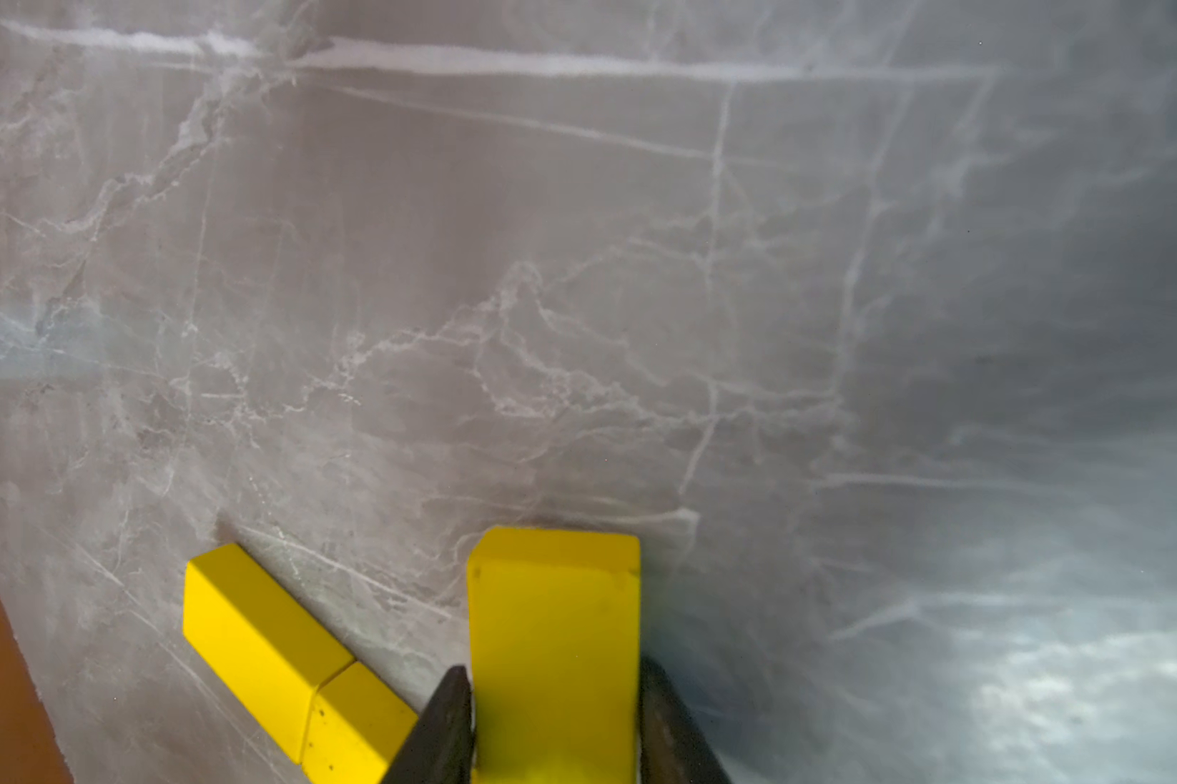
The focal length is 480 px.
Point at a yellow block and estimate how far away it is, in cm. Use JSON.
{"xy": [553, 584], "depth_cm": 8.4}
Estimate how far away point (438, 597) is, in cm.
12.4
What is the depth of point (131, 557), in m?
0.206
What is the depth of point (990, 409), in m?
0.067
